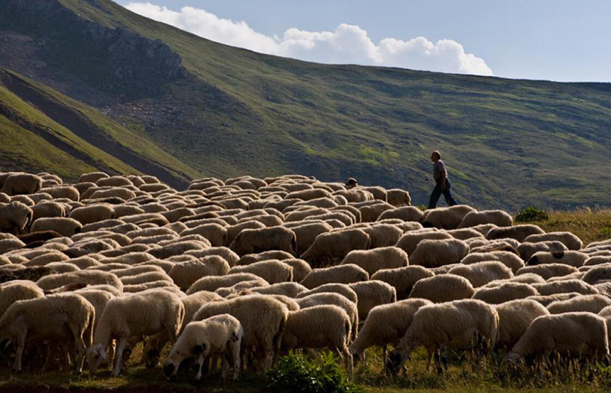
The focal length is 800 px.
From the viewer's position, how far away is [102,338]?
1351 cm

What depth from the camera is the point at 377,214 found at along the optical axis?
29.1 metres

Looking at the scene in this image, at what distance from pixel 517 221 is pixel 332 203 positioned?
708 cm

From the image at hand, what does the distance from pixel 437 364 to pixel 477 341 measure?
0.79 metres

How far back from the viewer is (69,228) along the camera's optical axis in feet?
89.6

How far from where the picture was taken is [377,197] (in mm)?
35469

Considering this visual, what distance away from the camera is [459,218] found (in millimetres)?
27625

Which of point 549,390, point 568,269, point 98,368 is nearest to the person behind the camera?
point 549,390

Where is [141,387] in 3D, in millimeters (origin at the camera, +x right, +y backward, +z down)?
(-2559, -12391, 2967)

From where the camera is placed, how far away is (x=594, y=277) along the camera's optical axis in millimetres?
17094

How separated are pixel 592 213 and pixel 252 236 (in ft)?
45.9

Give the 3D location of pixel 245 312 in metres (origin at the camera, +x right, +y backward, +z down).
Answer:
(-1.00, -13.34, 1.94)

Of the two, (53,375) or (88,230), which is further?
(88,230)

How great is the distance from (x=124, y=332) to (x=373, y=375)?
4.27 meters

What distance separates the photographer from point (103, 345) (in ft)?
44.4

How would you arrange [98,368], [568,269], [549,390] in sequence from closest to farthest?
1. [549,390]
2. [98,368]
3. [568,269]

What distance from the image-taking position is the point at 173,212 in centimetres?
2912

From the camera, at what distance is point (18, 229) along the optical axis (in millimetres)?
29141

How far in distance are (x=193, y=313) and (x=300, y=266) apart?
5255mm

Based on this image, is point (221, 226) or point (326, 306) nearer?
point (326, 306)

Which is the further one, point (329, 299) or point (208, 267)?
point (208, 267)

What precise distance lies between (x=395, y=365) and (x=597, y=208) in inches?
845

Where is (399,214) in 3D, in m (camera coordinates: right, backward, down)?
(3.28, -27.73, 0.62)
